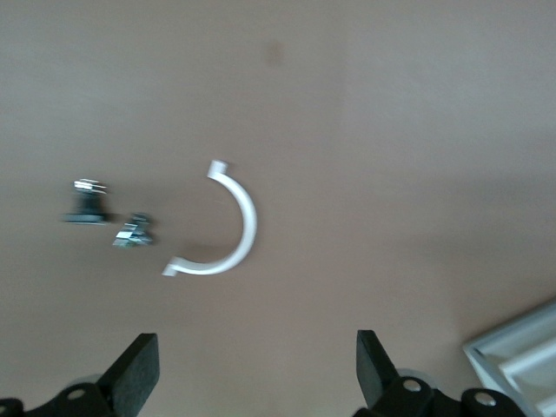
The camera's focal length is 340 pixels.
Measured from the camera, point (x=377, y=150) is 19.3 in away.
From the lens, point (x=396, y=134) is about 19.1 in away.
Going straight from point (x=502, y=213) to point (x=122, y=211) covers 22.9 in.
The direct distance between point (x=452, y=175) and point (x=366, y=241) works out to 6.4 in.
